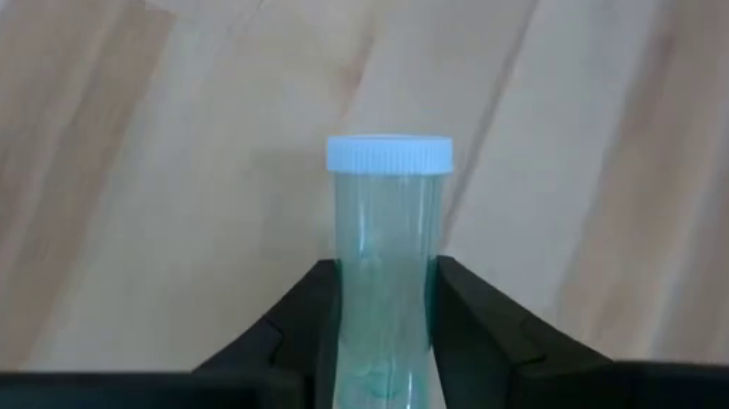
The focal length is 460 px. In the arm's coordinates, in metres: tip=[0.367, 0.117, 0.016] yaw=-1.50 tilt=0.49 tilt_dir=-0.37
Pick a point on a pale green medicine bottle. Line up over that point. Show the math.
Pale green medicine bottle: at (388, 284)
Where the gripper would land: (379, 277)
Offset right in the image ≈ -0.002 m
Offset up in the image ≈ -0.001 m
Image right, in the arm's axes = (cos(yaw), sin(yaw)) = (cos(-1.50), sin(-1.50)) = (0.071, -0.997)
Image up, in the arm's axes = (-sin(yaw), cos(yaw)) = (0.997, 0.071)
Move = offset right · image right + offset up · image up = -0.002 · (0.071, -0.997) + (-0.001) · (0.997, 0.071) = (-0.001, 0.002) m
Goal = tip + move = (0.367, 0.117) + (-0.001, 0.002) = (0.366, 0.119) m
Length of the move = √((-0.001)² + 0.002²) = 0.002 m
Already lined up (within 0.02 m)? 0.002 < 0.02, so yes
